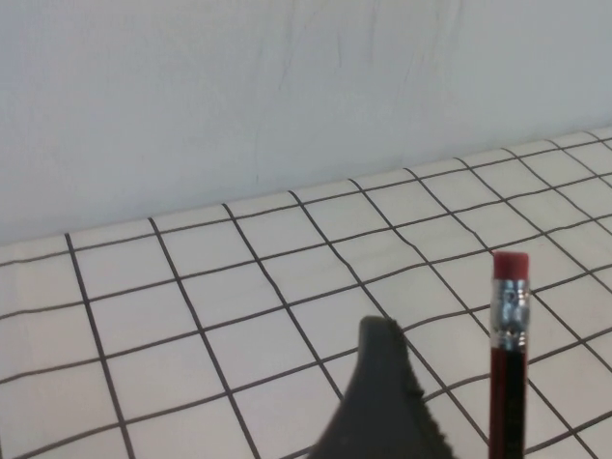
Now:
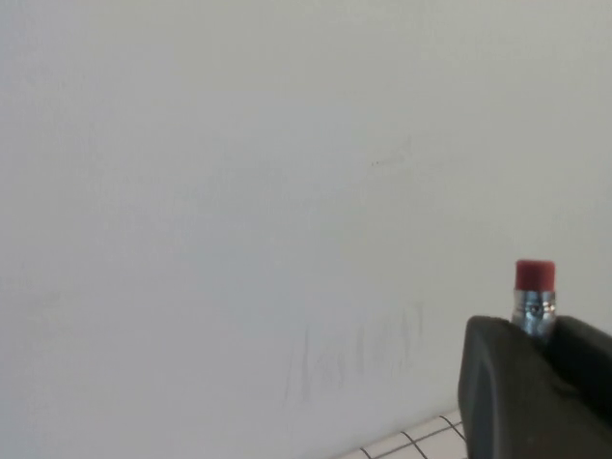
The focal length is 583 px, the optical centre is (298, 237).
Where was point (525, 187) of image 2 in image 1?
out of view
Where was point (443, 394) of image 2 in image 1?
[482, 133]
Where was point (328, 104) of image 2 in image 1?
out of view
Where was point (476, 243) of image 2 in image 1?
out of view
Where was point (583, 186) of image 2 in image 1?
out of view
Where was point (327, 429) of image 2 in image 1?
[331, 137]
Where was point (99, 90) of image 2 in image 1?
out of view
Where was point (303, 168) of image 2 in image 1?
out of view
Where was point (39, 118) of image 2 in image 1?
out of view
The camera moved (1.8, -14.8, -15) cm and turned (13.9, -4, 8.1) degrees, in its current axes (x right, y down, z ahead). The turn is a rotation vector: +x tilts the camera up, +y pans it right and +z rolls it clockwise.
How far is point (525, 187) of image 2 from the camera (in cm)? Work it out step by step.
In image 1: out of view, so can't triangulate
Estimated depth: about 51.7 cm
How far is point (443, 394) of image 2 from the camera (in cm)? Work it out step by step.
In image 1: (482, 133)
Lens distortion: small
Without the rotation = (482, 133) rotated by (-13.9, 4, -8.1) degrees = (517, 247)
Parallax in y = 247 - 394 = -147 px
Pixels from centre = 247 - 237 = 10 px
Depth = (focal length * move down - pixels from centre * move ahead) / parallax = (583 * (-14.8) - 10 * (-15)) / (-147) = (-8628.4 - (-150)) / (-147) = -8478.4 / (-147) = 57.7 cm
